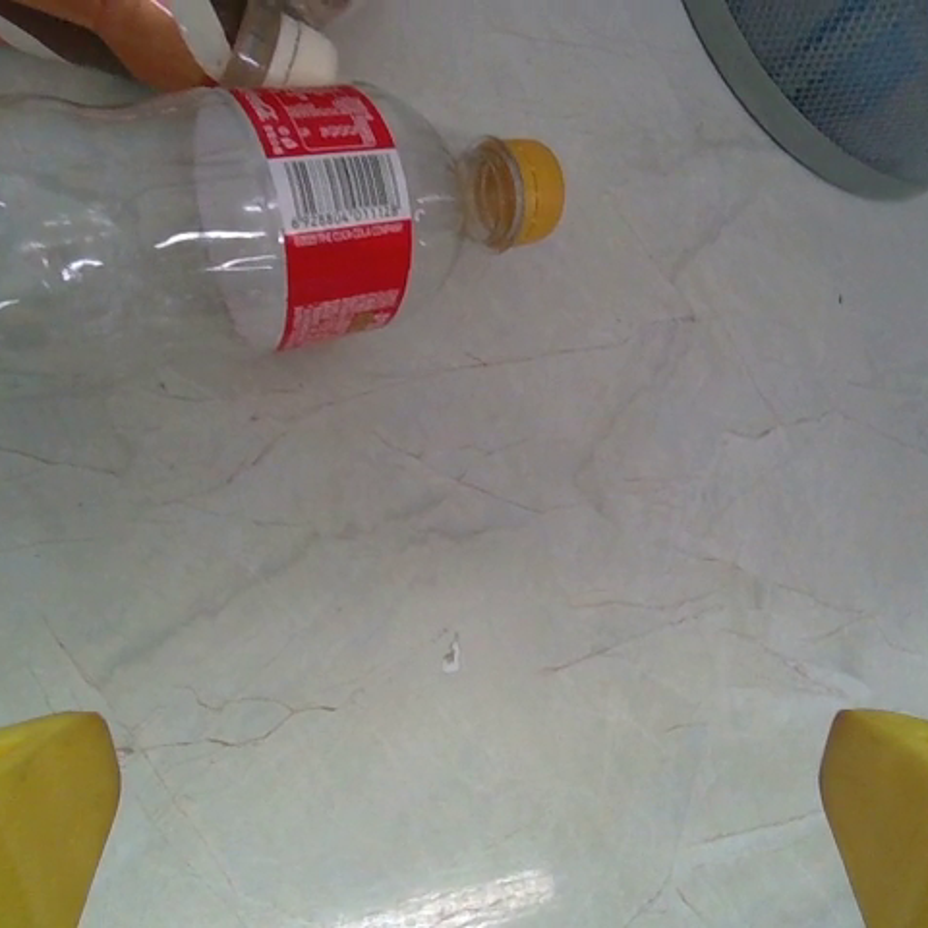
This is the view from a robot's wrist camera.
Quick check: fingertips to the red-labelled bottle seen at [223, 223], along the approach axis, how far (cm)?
Looks like 9 cm.
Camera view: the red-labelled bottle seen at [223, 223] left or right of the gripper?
Left for the red-labelled bottle seen at [223, 223].
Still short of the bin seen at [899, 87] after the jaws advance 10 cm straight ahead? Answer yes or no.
yes
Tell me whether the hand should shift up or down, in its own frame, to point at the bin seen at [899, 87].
To aim directly at the bin seen at [899, 87], the end effector must shift, in its own frame, up.
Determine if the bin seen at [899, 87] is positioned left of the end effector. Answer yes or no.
no
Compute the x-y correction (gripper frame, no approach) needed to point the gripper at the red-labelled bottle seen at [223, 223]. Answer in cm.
Move 5 cm to the left and 5 cm up.
